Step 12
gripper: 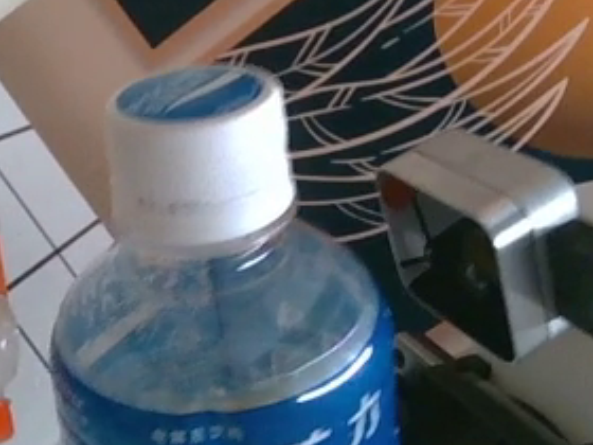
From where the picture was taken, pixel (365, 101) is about 732 mm away.
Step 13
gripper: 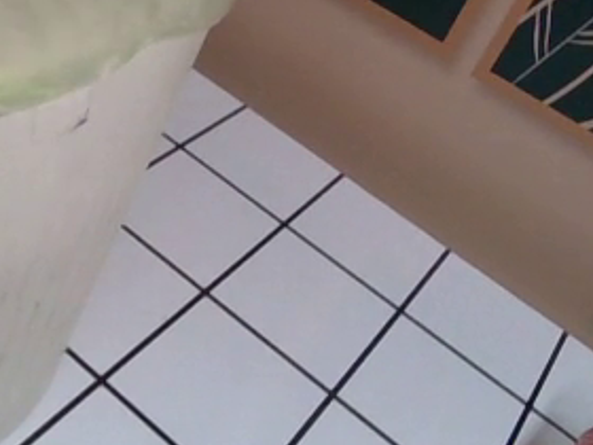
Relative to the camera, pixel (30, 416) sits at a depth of 430 mm.
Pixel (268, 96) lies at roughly 757 mm from the camera.
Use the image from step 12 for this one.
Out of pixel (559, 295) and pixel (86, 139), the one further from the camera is pixel (86, 139).
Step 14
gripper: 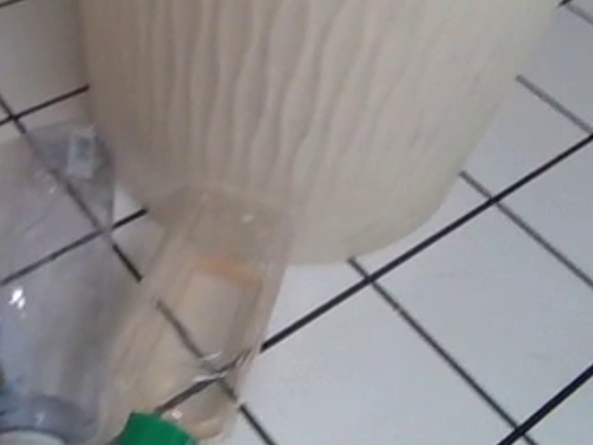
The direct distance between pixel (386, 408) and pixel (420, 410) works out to 16 mm.
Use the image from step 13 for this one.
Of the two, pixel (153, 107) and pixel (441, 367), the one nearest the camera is pixel (153, 107).
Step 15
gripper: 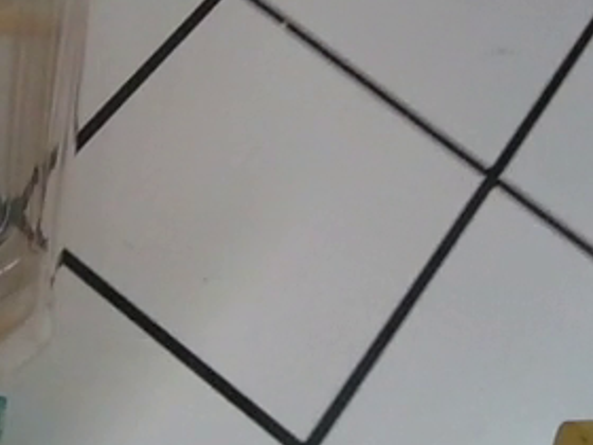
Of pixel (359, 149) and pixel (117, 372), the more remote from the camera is pixel (359, 149).
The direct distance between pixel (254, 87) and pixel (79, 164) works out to 58 mm.
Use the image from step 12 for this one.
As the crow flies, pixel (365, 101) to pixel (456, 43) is 89 mm.
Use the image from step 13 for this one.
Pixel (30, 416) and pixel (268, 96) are 408 mm apart.
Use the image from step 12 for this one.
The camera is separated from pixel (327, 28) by 720 mm.
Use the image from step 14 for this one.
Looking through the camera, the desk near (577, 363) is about 436 mm away.
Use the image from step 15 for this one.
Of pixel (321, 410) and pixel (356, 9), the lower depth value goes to pixel (321, 410).
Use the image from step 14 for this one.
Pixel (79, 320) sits 381 mm from the camera.
